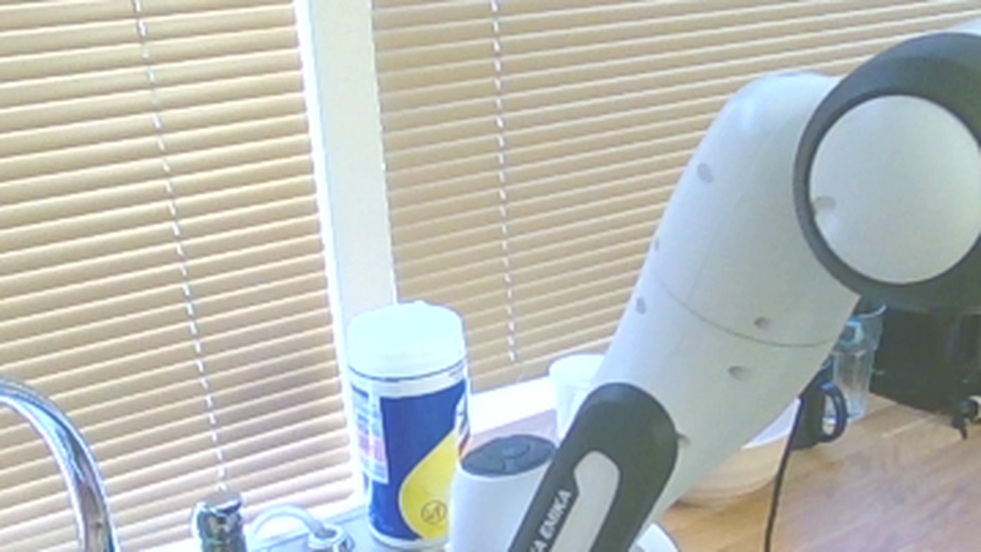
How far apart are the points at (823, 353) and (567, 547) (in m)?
0.172
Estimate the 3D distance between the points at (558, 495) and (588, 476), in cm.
2.4
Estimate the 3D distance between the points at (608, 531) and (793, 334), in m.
0.141
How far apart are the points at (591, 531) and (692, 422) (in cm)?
8.3
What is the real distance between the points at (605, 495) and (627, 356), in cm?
7.5
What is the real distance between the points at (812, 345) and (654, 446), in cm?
9.5
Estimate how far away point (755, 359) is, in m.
0.539
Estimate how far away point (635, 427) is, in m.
0.551
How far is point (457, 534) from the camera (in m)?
0.749
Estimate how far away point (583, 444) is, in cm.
57.2
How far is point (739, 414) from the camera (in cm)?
55.3
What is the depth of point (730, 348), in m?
0.538
